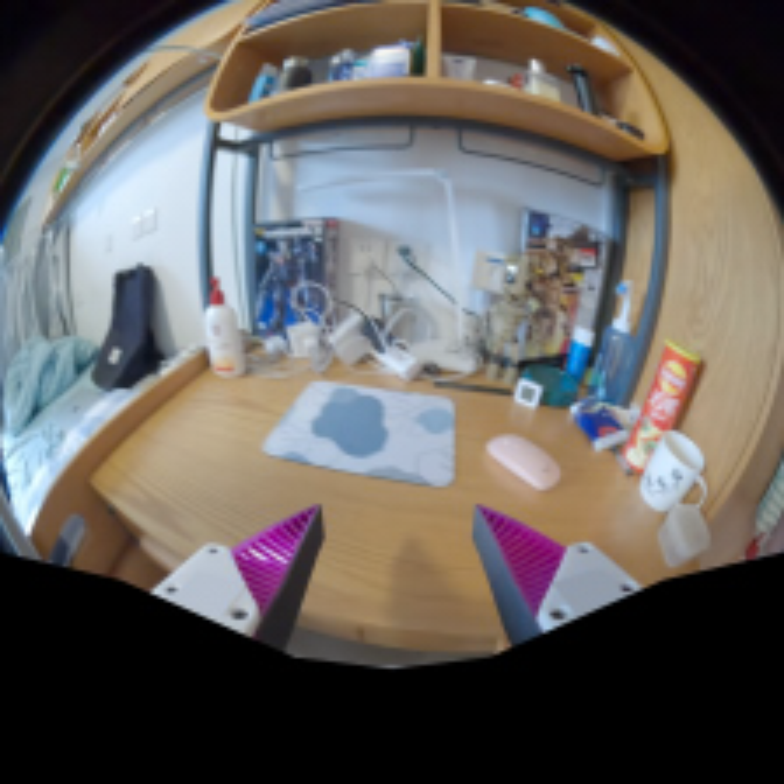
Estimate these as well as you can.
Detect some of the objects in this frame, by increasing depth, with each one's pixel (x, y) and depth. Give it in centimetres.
pink computer mouse: [523, 456]; 38.4 cm
grey mouse pad: [393, 435]; 44.5 cm
white bottle: [222, 323]; 51.4 cm
small white square device: [526, 393]; 53.1 cm
white power strip: [404, 365]; 57.3 cm

